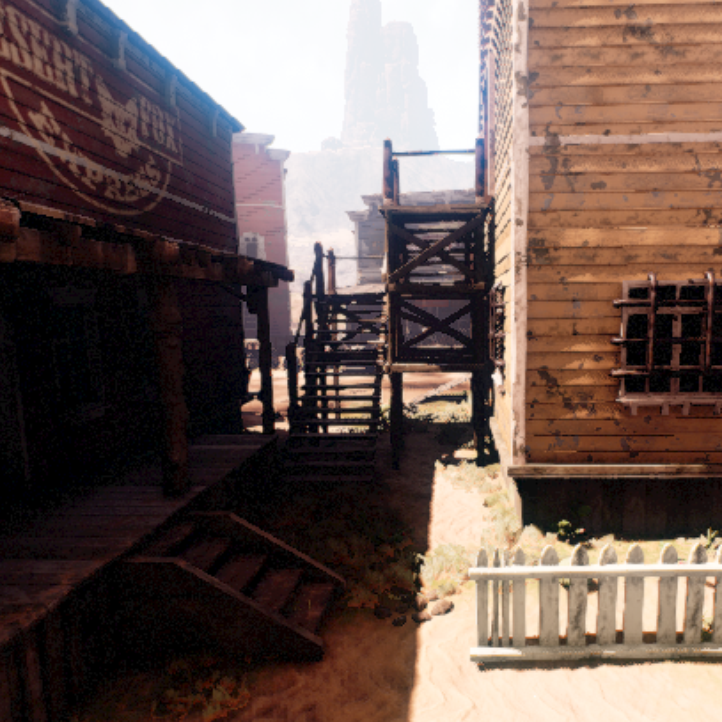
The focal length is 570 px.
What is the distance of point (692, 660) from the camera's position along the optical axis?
173 inches

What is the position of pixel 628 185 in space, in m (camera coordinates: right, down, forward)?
(3.25, -2.11, 6.55)

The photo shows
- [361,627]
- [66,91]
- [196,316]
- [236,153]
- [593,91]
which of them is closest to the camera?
[361,627]

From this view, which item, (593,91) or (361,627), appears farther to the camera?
(593,91)

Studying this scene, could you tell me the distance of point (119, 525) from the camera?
5.84 metres

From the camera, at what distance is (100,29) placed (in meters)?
8.74

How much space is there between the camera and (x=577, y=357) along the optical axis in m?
6.84

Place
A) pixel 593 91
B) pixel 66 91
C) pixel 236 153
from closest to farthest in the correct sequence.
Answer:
pixel 593 91
pixel 66 91
pixel 236 153

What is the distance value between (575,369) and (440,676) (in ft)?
13.0

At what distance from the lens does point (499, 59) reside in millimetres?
8914

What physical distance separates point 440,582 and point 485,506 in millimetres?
2401

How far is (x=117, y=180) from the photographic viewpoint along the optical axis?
355 inches

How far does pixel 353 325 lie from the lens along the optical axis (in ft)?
102

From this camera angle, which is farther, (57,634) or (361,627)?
(361,627)

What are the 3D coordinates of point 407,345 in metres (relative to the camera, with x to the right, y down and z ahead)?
(1.14, -0.34, 12.98)

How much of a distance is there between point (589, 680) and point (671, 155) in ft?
19.0

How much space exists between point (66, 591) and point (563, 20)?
7.55m

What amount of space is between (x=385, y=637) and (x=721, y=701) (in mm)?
2828

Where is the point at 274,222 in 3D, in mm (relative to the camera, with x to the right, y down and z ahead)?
(-4794, -8052, 34829)

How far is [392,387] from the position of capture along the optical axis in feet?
34.6

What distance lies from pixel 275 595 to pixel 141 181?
698 cm

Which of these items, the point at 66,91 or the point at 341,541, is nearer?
the point at 341,541

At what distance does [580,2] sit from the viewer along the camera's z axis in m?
6.46
